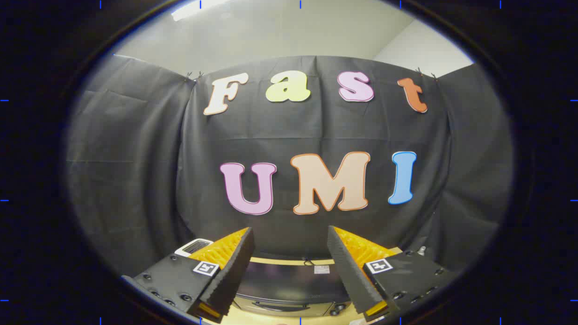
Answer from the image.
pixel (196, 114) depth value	74.8 cm.
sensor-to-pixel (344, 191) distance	62.7 cm.
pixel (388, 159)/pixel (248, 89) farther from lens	Pixel (248, 89).
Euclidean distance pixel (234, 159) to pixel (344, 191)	53.6 cm.
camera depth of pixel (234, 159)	71.2 cm.
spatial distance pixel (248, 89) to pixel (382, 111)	69.9 cm.
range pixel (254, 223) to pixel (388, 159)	74.0 cm.
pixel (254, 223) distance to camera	69.0 cm.
